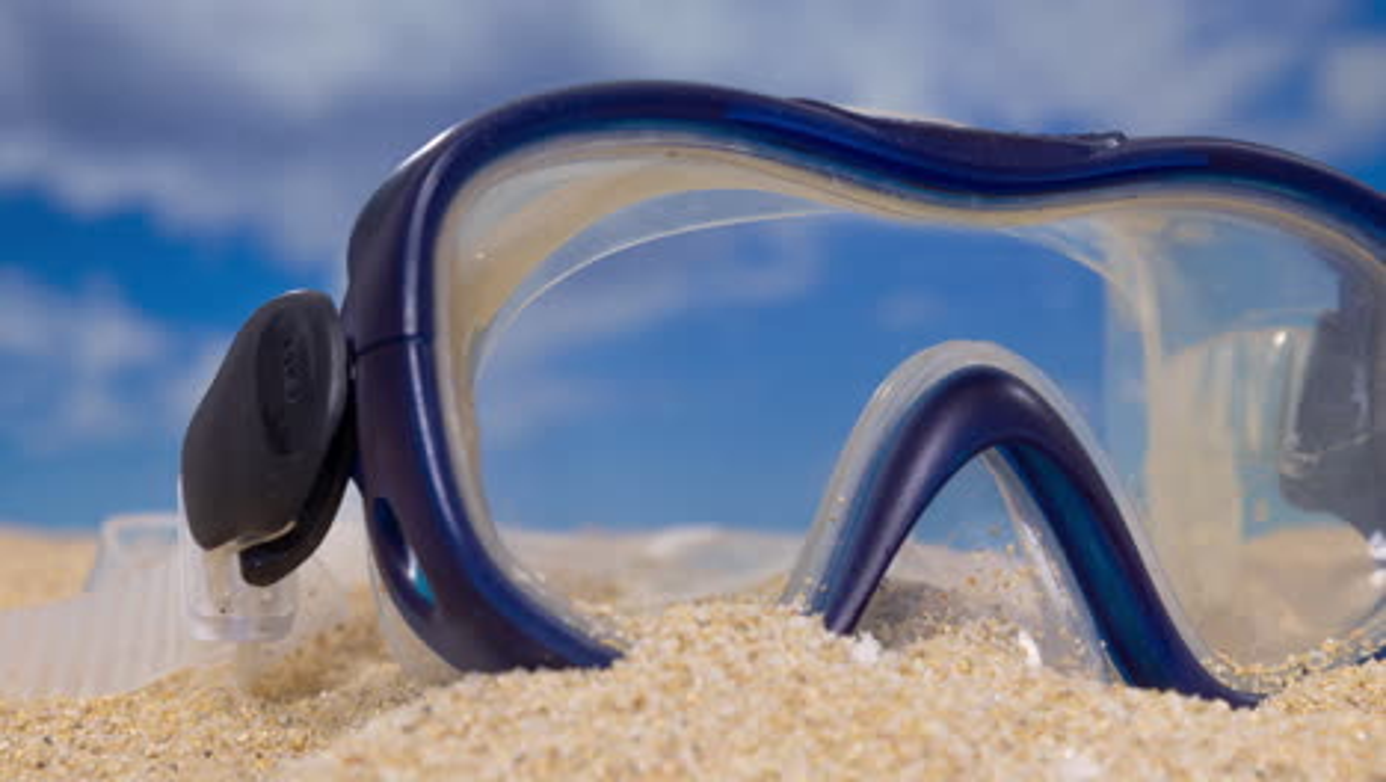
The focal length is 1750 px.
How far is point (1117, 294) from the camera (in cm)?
28.4
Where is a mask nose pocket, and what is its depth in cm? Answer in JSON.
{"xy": [1035, 499], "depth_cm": 25.5}
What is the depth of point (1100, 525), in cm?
25.3
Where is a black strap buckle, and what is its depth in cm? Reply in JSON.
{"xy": [273, 439], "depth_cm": 22.5}
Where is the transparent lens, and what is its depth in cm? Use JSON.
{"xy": [857, 285], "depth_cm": 25.7}
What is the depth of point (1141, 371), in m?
0.290
